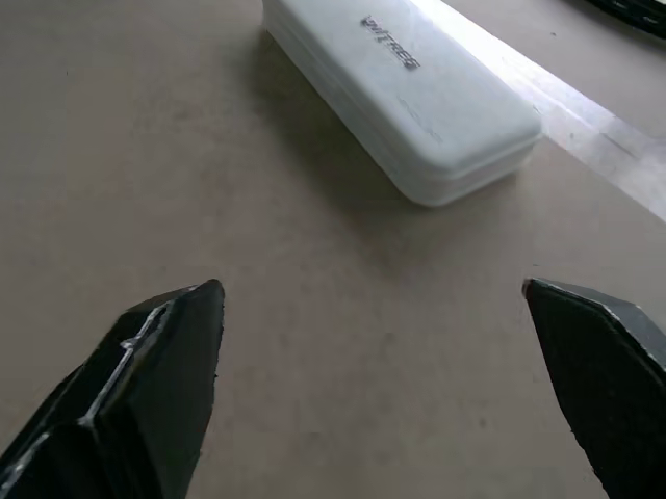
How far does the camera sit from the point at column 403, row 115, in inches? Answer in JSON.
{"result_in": 7.5}

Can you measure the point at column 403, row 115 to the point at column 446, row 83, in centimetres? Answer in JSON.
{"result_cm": 3.4}

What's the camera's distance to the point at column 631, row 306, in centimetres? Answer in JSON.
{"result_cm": 7.3}

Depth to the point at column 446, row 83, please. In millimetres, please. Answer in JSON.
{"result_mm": 204}

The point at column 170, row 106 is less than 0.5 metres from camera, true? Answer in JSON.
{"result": true}

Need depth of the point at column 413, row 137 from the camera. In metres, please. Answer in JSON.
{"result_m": 0.187}

